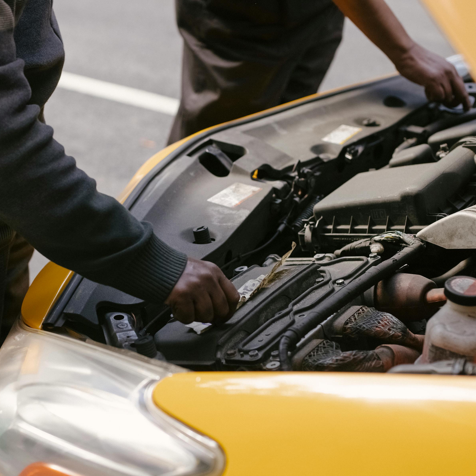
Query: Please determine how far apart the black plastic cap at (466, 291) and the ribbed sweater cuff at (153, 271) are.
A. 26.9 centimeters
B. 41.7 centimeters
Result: B
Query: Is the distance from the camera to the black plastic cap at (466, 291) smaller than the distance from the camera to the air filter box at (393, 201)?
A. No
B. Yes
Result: B
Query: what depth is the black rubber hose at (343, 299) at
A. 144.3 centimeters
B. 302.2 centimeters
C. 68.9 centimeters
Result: A
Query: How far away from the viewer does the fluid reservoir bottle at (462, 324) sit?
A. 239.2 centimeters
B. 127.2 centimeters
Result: B
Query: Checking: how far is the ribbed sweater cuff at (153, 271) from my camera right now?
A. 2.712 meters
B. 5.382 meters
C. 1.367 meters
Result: C
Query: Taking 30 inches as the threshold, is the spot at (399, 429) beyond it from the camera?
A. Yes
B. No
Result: A
